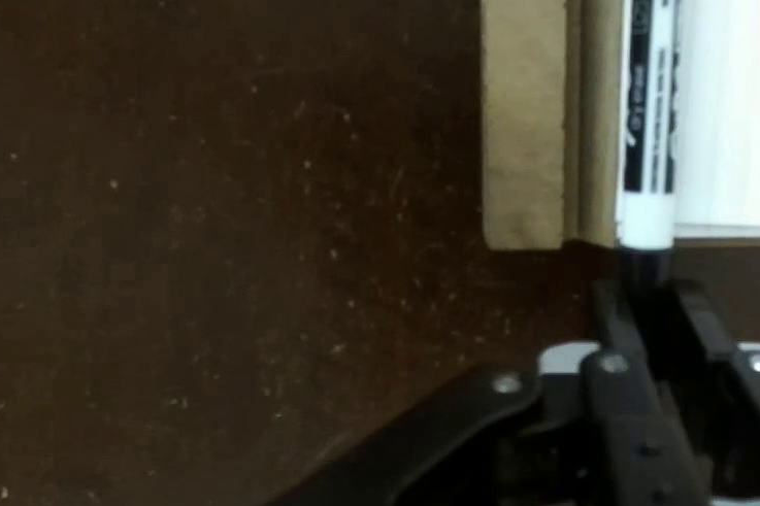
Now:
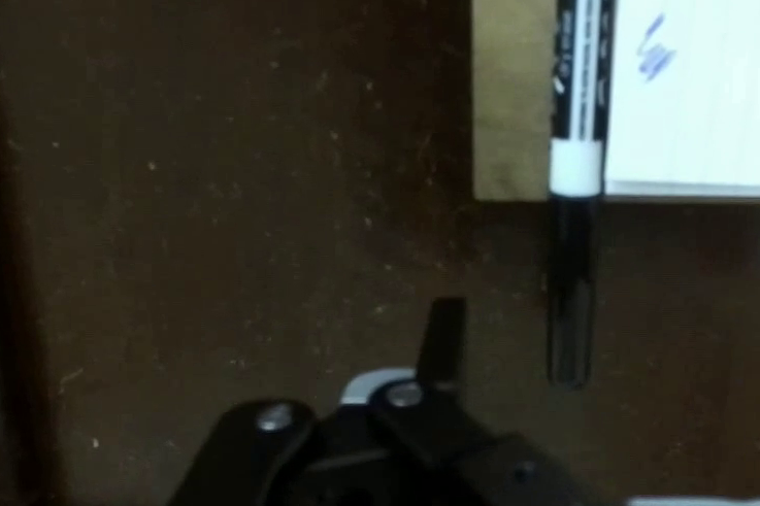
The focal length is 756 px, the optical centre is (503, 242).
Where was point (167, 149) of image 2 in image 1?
[132, 168]
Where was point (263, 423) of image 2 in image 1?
on the gripper
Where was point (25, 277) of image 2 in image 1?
out of view
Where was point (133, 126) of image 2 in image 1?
[100, 142]
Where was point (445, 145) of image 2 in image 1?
[418, 181]
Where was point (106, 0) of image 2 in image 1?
[90, 16]
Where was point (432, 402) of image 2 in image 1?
on the gripper
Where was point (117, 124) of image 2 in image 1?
[82, 139]
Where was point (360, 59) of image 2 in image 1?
[340, 90]
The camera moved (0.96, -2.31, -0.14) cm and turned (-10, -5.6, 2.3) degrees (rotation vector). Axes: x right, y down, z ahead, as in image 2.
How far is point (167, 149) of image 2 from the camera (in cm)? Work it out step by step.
Match in image 1: (132, 168)
Lens distortion: small
Corrected for the turn = (132, 168) rotated by (10, 5.6, -2.3) degrees = (205, 51)
Disparity in y = 51 − 149 = -98 px
Pixels from centre = 51 − 242 = -191 px
Depth = (focal length × move down − pixels from centre × move ahead) ÷ disparity = (756 × (-2.31) − (-191) × (-0.14)) ÷ (-98) = (-1746.36 − 26.74) ÷ (-98) = -1773.1 ÷ (-98) = 18.1 cm
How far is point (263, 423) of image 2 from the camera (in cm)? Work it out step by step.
Match in image 1: it moves with the camera, so can't triangulate
Depth by eye ≈ 10.7 cm
